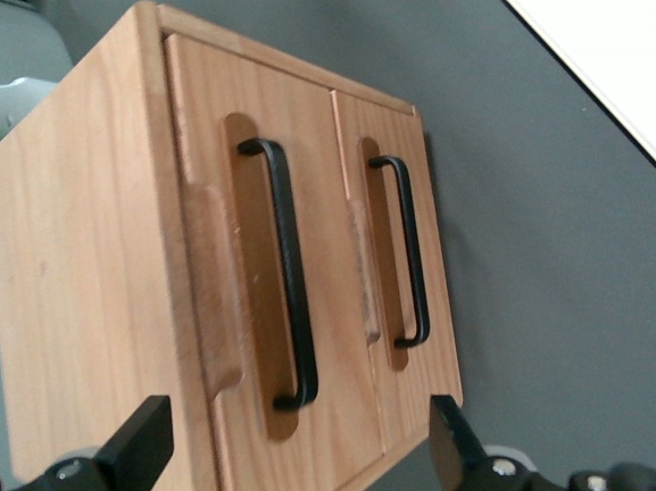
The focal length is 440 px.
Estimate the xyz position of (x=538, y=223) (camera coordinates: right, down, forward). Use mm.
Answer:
(203, -21, 424)

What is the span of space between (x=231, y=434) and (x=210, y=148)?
0.549 ft

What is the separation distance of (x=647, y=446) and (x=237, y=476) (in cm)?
35.8

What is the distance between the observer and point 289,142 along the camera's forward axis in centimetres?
31.7

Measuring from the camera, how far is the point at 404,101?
470 mm

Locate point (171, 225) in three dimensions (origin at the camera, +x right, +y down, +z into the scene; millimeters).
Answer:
(-86, -11, 238)

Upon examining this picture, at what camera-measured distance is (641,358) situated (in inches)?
14.83

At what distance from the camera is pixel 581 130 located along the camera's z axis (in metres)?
0.40

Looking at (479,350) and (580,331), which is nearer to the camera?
(580,331)

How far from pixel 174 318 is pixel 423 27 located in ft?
1.38

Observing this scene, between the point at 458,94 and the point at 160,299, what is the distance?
1.230 feet

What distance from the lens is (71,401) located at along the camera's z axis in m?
0.33

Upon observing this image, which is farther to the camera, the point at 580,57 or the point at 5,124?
the point at 5,124

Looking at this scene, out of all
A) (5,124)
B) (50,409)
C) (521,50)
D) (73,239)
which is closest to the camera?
(73,239)

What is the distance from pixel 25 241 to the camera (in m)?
0.38

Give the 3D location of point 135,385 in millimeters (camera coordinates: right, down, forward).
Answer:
(-117, 86, 263)

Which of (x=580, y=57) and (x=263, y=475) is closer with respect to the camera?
(x=263, y=475)

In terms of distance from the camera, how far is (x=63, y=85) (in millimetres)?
310

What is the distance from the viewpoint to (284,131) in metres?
0.31

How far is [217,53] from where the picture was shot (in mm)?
277

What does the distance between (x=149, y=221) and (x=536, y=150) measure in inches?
14.05

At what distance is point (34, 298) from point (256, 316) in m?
0.24

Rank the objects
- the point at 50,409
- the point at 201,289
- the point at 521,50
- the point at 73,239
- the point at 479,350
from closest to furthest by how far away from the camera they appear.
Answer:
the point at 201,289 < the point at 73,239 < the point at 50,409 < the point at 521,50 < the point at 479,350
